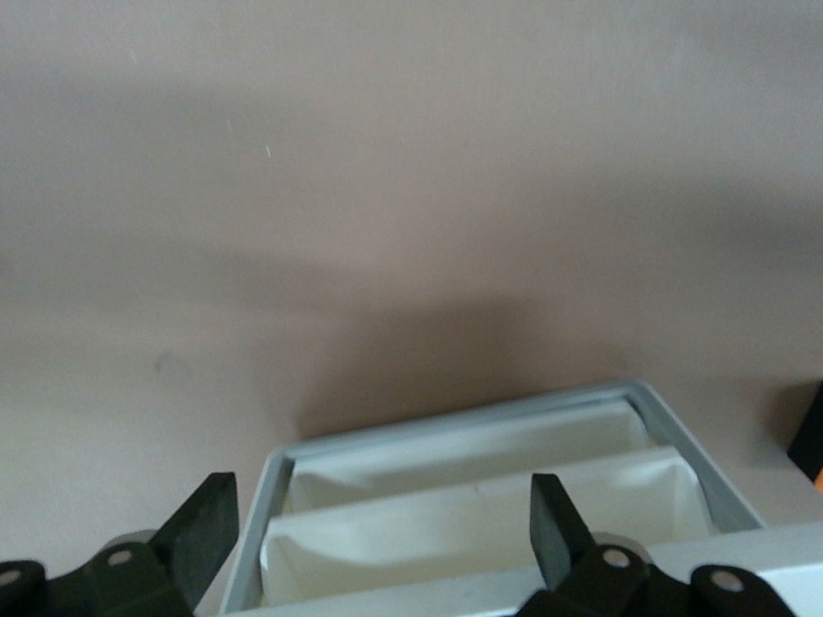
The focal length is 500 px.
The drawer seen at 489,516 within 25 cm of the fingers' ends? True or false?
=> True
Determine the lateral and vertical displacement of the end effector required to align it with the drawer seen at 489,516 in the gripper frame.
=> 5.4 cm right, then 6.9 cm down
